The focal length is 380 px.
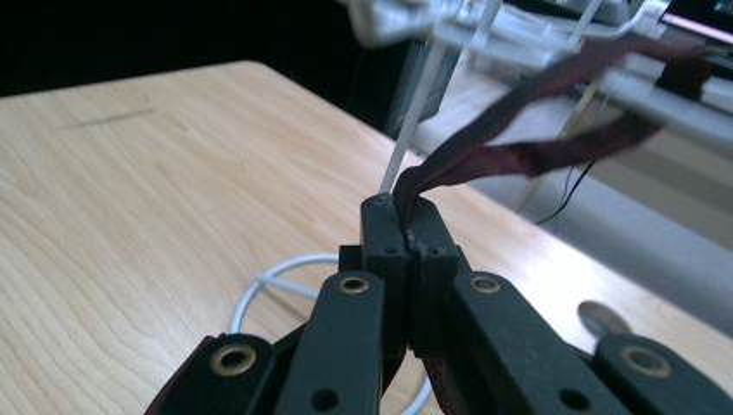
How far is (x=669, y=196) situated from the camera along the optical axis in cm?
125.1

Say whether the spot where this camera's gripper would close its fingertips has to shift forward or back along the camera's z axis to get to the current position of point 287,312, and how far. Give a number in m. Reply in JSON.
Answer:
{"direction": "forward", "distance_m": 0.141}

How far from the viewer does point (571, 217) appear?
1718mm

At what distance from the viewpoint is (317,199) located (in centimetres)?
35.0

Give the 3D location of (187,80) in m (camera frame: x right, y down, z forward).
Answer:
(-0.226, -0.161, 0.475)

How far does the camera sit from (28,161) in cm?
30.5

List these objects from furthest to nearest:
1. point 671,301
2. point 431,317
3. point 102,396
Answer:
point 671,301
point 102,396
point 431,317

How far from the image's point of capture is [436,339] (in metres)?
0.082

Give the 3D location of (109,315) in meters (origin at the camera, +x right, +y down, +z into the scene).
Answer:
(-0.153, 0.065, 0.223)

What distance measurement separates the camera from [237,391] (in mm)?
50

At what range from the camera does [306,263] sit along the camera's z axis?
11.35 inches

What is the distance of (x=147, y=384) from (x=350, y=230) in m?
0.180

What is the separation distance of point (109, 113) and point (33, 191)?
0.130 m

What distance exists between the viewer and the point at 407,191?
0.353ft

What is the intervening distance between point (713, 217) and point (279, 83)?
4.767 ft

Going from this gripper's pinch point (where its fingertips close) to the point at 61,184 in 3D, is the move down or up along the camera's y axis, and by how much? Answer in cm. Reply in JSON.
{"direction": "up", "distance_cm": 2.5}

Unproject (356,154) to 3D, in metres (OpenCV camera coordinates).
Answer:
(-0.010, -0.059, 0.428)

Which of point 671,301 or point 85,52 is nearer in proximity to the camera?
point 85,52

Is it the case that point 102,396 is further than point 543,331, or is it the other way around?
point 102,396

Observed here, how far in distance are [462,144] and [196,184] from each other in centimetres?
29.0

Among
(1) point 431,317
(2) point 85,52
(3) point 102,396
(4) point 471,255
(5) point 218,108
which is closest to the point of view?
(1) point 431,317

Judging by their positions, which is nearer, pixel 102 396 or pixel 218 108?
pixel 102 396

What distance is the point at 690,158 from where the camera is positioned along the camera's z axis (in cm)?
117.9

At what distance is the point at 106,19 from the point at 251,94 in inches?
26.77

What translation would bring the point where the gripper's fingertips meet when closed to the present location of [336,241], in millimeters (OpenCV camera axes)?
(-33, 22, 202)

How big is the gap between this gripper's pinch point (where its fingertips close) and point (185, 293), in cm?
19.1

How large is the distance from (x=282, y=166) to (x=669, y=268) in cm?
186.8
